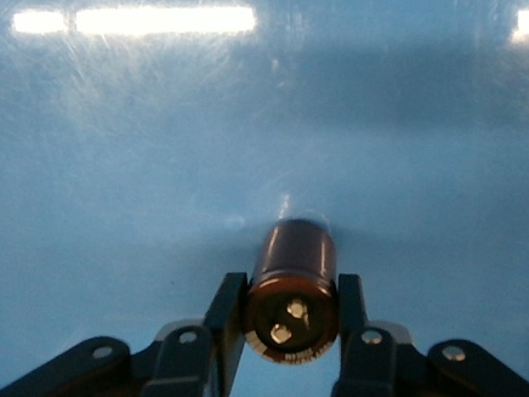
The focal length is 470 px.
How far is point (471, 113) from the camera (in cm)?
17.8
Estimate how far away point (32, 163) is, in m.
0.180
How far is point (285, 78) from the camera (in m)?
0.175
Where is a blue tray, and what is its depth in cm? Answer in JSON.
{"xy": [171, 148], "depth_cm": 17.9}
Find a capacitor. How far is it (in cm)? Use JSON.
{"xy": [293, 270], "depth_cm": 14.4}
